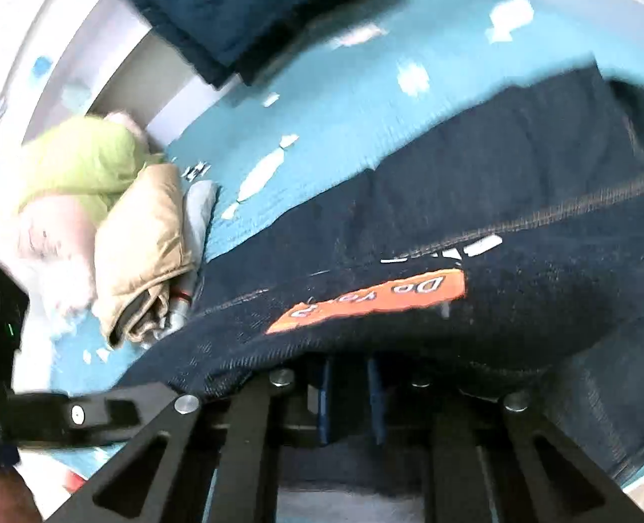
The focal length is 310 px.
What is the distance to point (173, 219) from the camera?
0.423m

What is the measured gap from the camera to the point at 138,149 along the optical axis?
83.0cm

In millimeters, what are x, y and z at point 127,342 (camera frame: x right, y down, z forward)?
(-392, 167, 518)

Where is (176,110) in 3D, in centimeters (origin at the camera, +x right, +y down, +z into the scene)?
(-57.3, -56.4, 99.2)

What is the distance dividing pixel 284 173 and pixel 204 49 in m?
0.457

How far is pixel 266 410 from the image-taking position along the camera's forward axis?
0.072 meters

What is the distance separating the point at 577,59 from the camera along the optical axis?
0.680 feet

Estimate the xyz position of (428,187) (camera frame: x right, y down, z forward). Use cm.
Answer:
(9.5, -6.6, 25.9)

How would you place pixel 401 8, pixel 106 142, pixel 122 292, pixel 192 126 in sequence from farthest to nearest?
pixel 192 126 > pixel 106 142 > pixel 401 8 > pixel 122 292

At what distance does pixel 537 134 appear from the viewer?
0.681 ft

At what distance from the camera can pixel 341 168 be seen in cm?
36.7

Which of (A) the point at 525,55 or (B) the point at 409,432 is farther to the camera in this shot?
(A) the point at 525,55

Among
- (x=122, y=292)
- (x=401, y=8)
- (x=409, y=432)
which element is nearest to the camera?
(x=409, y=432)

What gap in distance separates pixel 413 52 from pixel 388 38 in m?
0.123

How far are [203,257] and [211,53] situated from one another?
50.8 centimetres

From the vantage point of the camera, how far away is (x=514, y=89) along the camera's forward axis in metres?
0.245

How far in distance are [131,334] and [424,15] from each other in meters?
0.776

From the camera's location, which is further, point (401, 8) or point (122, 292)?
point (401, 8)

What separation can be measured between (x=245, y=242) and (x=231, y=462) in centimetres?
36.2

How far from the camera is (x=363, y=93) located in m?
0.423

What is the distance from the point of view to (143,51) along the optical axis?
2.509 ft

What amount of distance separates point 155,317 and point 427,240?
37.2cm

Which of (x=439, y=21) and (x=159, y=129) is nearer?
(x=439, y=21)
